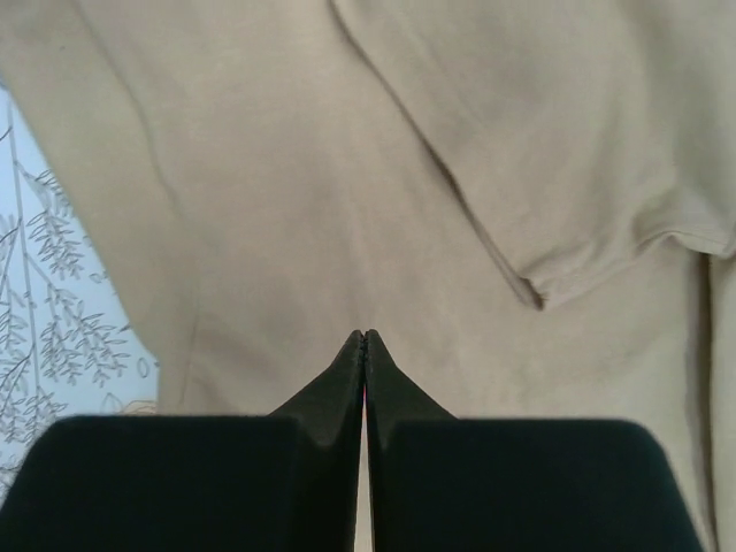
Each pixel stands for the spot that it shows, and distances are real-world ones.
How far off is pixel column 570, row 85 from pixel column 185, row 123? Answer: The distance is about 16.5 cm.
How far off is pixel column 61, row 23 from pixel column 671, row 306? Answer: The distance is about 29.8 cm.
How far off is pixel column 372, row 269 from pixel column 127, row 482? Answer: The distance is about 17.6 cm.
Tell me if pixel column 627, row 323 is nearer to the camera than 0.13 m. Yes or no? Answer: no
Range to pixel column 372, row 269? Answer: It's about 20.5 cm away.
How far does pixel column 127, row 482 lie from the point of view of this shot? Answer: Around 3.1 cm.
